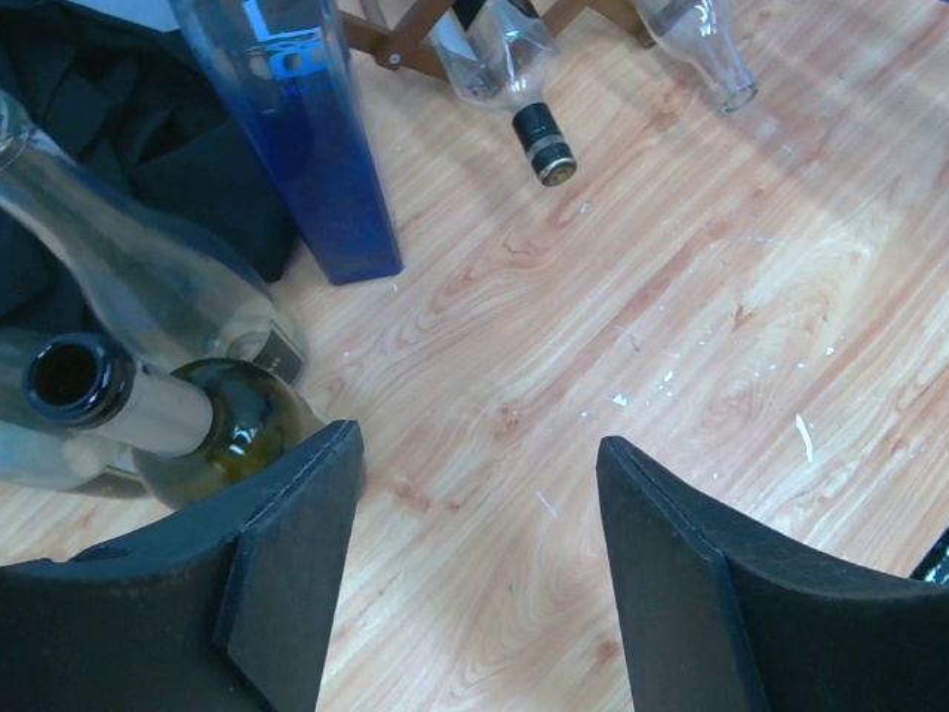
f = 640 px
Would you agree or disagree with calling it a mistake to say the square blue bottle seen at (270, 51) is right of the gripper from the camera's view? agree
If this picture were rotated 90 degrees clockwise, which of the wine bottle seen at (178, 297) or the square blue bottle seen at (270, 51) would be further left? the wine bottle
